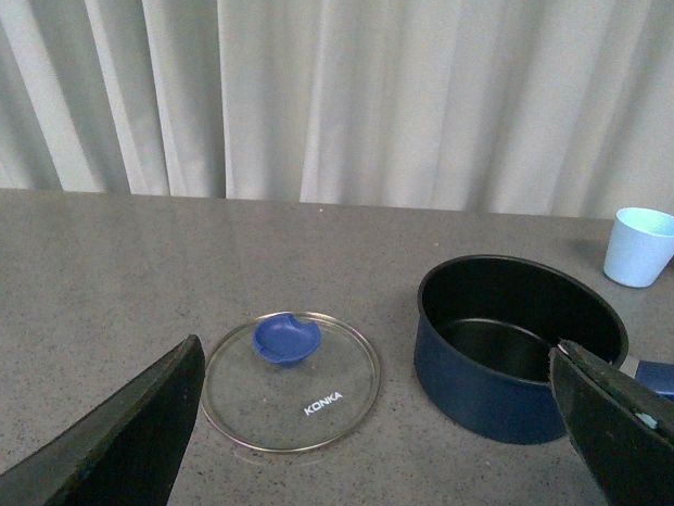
If I'm looking through this camera, how far away is the point at (291,201) in centimeters?

around 75.9 centimeters

How far is the point at (350,446) from me, looking through this camera in centimeters?

around 34.6 centimeters

What's the depth of the point at (246,342) in this frame in centimeters?

around 44.5 centimeters

